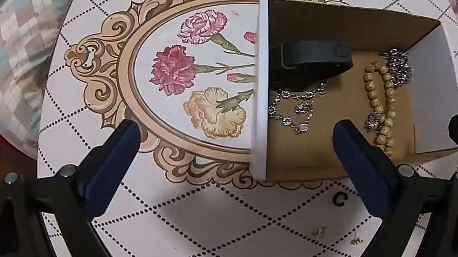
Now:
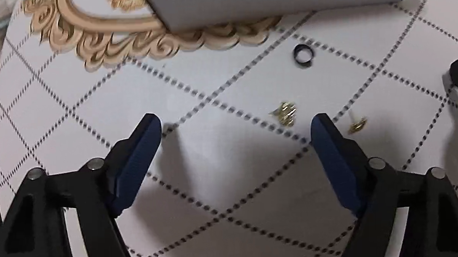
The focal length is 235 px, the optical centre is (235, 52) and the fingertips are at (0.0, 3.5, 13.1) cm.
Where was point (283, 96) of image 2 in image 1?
[321, 223]
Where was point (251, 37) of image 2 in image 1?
[311, 182]
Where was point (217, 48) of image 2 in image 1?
[286, 187]
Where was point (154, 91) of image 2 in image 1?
[234, 211]
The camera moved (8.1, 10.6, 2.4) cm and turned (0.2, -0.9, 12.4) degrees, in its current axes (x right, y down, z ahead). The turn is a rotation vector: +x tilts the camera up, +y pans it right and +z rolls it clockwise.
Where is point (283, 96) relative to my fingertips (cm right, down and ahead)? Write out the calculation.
In image 1: (321, 223)
Lens distortion: too large to triangulate
Depth ~ 13.0 cm
Right of the camera ~ 2.8 cm
Down from the camera ~ 2.5 cm
From the fingertips = (right, down, depth) - fingertips = (2.8, 2.5, 13.0) - (0.0, 3.5, 13.1) = (2.8, -1.0, -0.1) cm
Between the fingers? maybe
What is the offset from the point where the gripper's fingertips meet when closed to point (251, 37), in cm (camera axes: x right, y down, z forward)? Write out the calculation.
In image 1: (311, 182)
Lens distortion: too large to triangulate
Depth ~ 14.7 cm
Right of the camera = (x - centre x) * depth / focal length = (251 - 235) * 14.7 / 235 = 1.0 cm
Down from the camera = (y - centre y) * depth / focal length = (37 - 52) * 14.7 / 235 = -0.9 cm
From the fingertips = (right, down, depth) - fingertips = (1.0, -0.9, 14.7) - (0.0, 3.5, 13.1) = (1.0, -4.4, 1.6) cm
Between the fingers? no
